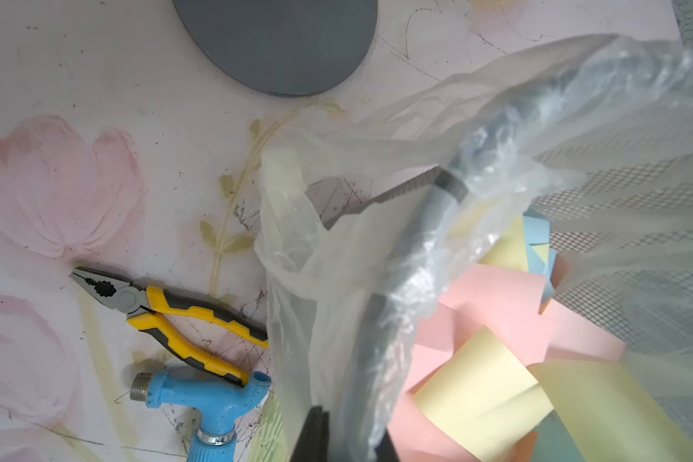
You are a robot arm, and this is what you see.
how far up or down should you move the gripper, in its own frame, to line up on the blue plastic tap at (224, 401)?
0.162 m down

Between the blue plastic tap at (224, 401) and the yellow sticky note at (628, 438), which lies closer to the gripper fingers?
the yellow sticky note

